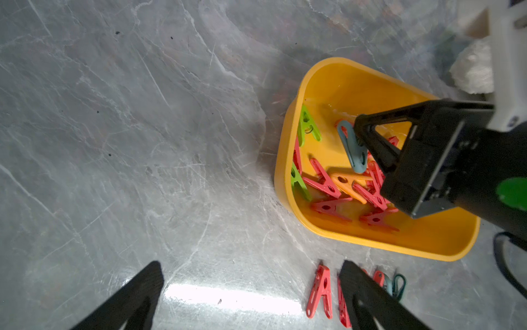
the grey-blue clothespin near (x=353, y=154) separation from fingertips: 16 centimeters
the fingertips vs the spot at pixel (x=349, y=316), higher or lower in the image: higher
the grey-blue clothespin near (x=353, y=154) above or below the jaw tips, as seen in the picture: above
